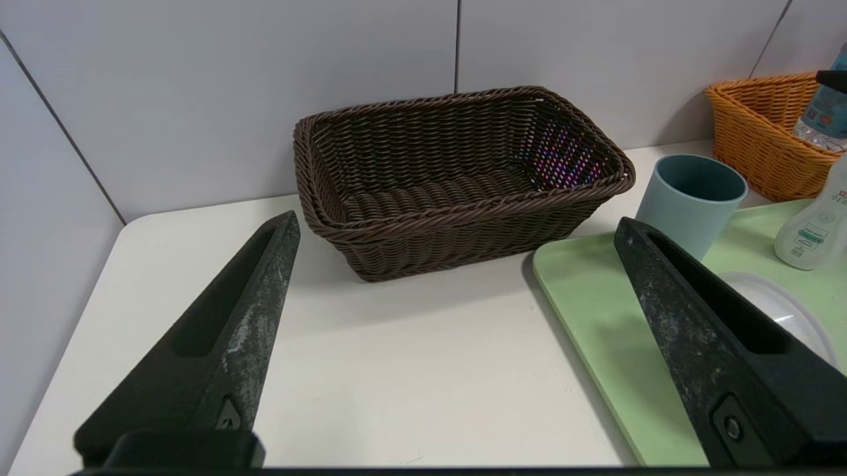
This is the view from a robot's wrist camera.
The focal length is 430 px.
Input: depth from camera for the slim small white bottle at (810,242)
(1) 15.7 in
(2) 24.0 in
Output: (1) 15.7 in
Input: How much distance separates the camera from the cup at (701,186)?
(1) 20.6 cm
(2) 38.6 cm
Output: (2) 38.6 cm
